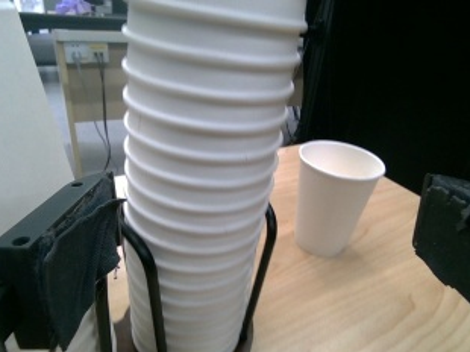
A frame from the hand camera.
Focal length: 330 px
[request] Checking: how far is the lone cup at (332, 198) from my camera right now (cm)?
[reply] Around 32.5 cm.
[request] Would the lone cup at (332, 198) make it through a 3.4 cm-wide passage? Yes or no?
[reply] No.
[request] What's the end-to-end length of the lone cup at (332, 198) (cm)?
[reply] Around 12.5 cm.
